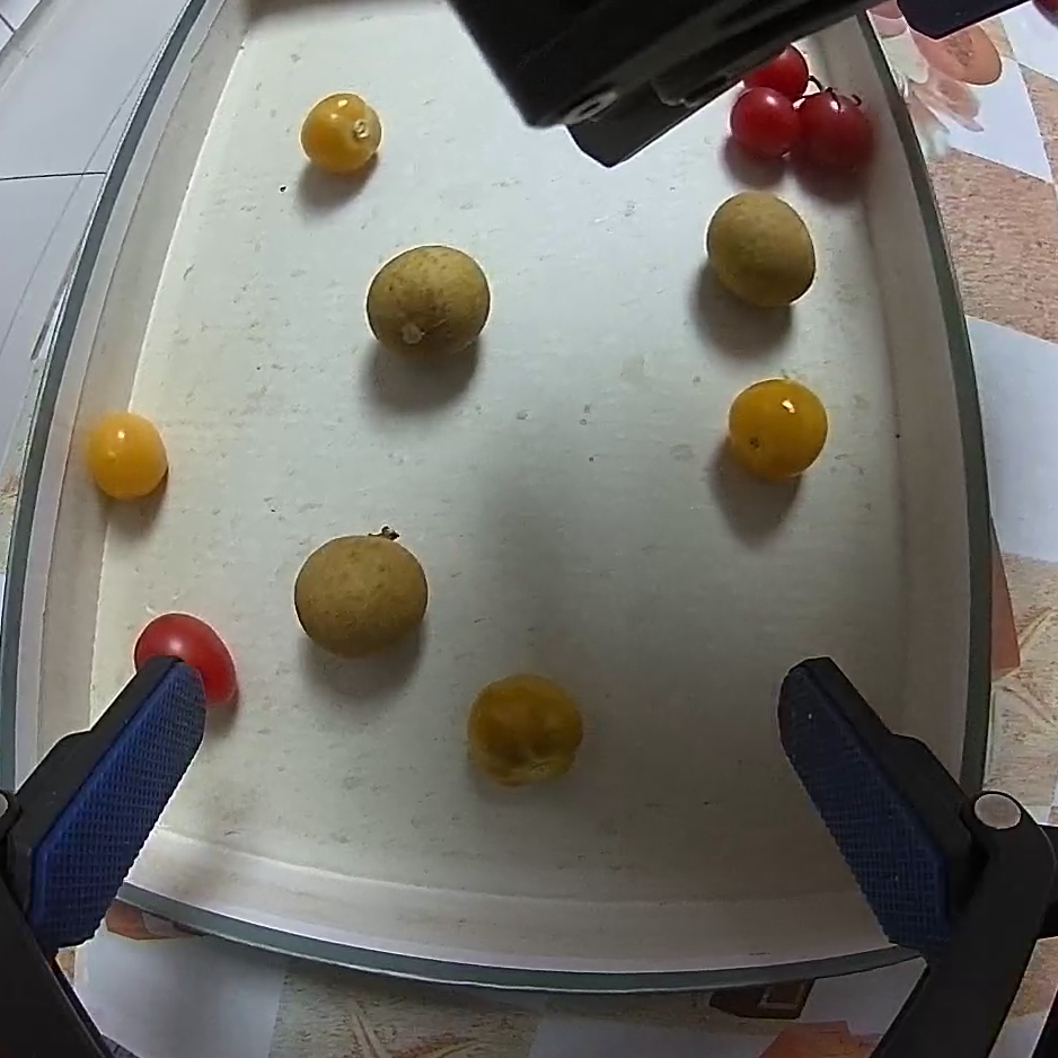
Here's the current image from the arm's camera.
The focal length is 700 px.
Can I get the width of the tan round fruit seen at (x=360, y=588), in inches? A rough figure will do.
~1 inch
How far away from the viewer does the yellow cherry tomato seen at (x=774, y=420) sit, in inches? A rough figure will do.
~5 inches
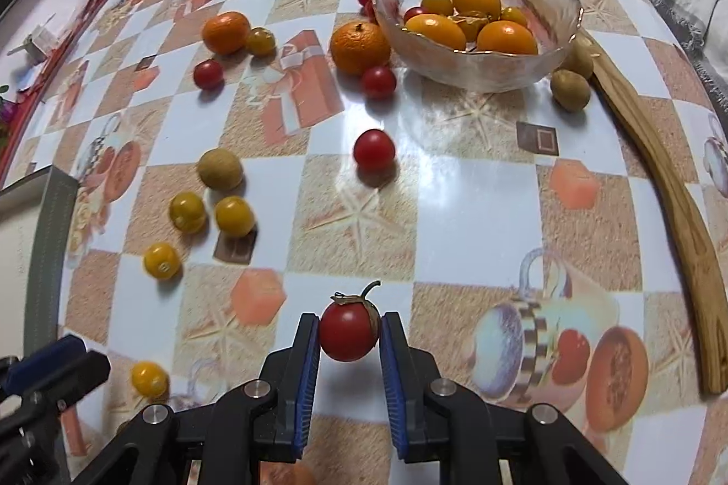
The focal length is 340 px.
How far away from the viewer does the red tomato seen at (x=372, y=150) sit, in inches? A rough figure will do.
~6 inches
